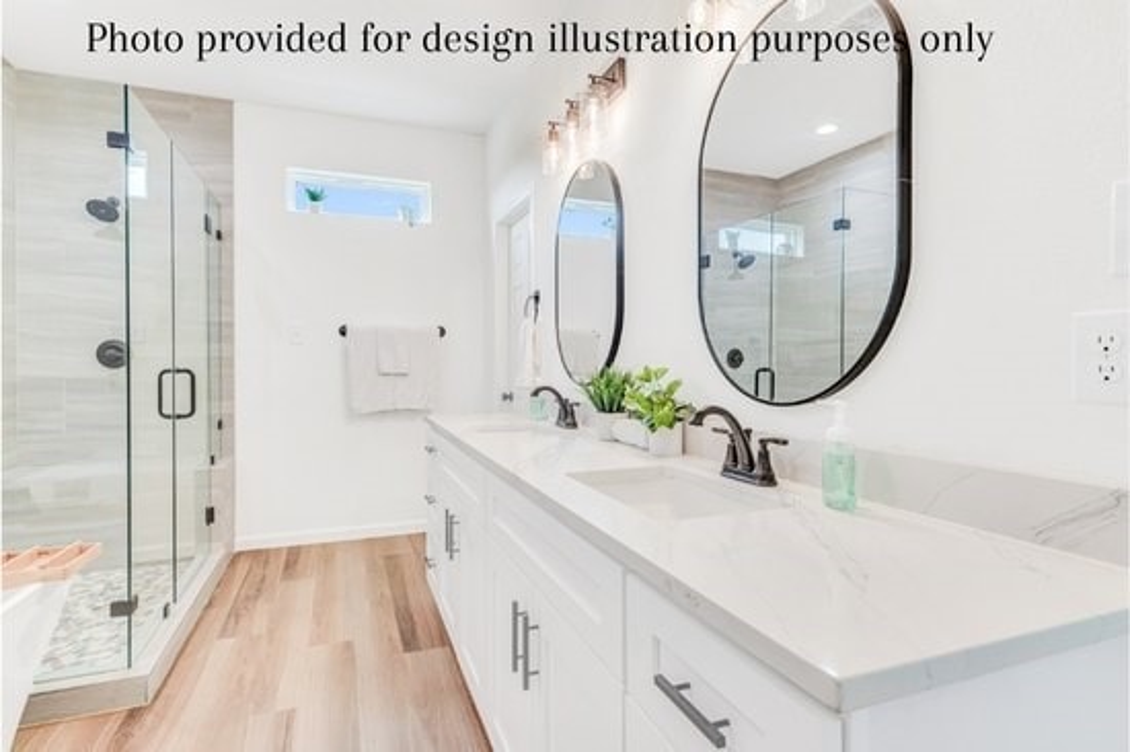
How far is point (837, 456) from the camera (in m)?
0.999
